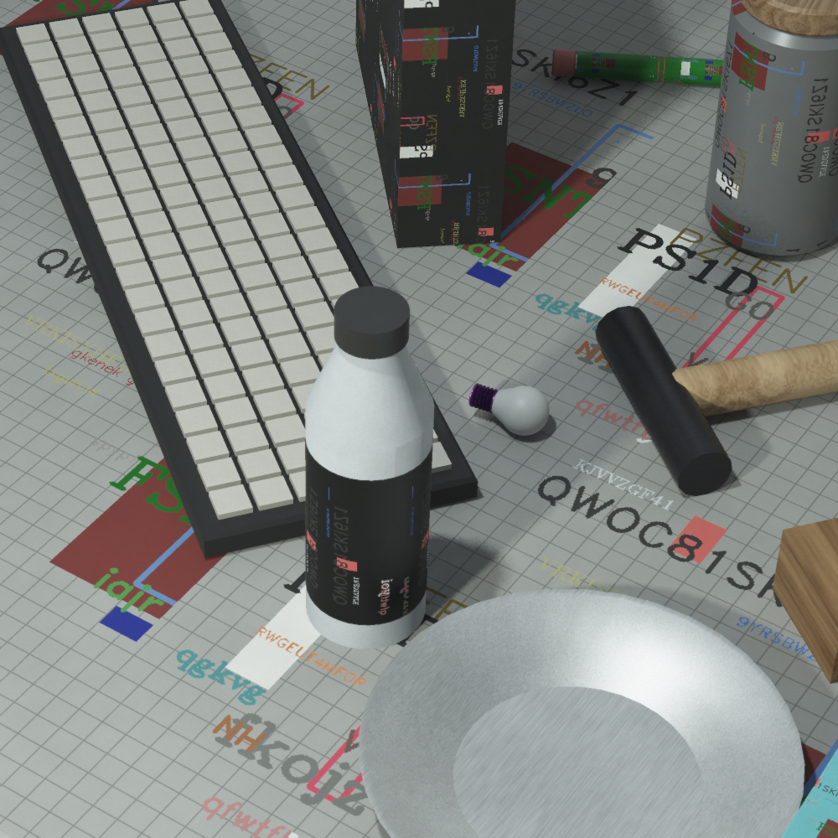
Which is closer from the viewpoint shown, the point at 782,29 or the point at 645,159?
the point at 782,29

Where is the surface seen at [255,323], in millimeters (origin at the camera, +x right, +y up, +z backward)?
(-80, 46, -1203)

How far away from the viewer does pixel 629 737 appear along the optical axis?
40.53 inches

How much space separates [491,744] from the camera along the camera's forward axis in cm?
102.4

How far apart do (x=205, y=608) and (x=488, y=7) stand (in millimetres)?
326

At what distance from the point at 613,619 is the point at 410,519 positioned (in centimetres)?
10.4

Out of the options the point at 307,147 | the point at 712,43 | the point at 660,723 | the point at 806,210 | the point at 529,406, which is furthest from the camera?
the point at 712,43

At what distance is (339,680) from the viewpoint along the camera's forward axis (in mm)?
1054

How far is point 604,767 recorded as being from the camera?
1.017 m

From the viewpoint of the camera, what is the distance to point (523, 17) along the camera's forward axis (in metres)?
1.447

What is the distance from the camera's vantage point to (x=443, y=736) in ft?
3.355

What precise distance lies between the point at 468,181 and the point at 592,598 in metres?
0.281

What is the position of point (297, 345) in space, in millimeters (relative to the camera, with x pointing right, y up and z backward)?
(-58, 35, -1192)

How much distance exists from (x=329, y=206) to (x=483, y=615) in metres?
0.308

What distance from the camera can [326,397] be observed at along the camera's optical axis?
39.05 inches

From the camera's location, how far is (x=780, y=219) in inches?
49.57

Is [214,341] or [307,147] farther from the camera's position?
[307,147]
